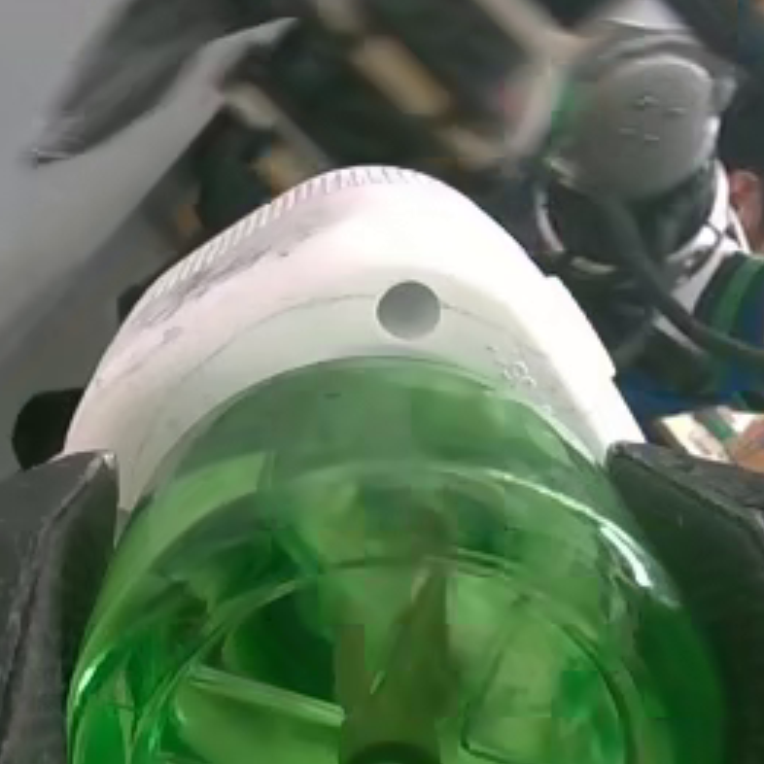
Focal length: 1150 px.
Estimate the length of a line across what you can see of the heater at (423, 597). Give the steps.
True size ≈ 3.9 cm
Endpoints: (100, 597), (680, 597)
Size in pixels = 680 - 100 = 580 px
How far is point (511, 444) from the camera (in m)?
0.082
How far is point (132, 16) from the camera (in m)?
0.218
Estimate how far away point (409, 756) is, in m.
0.079
